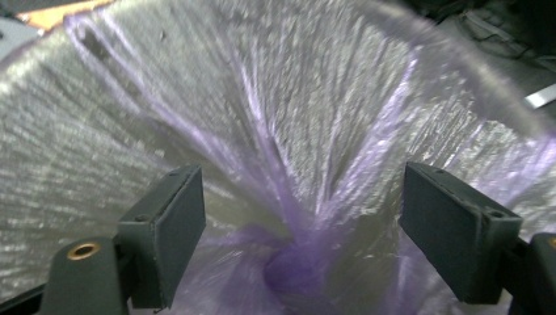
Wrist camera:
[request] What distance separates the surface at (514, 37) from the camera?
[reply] 1.48 m.
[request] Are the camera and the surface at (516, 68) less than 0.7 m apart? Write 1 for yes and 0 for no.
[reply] 0
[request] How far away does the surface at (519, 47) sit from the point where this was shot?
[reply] 1.46 m.
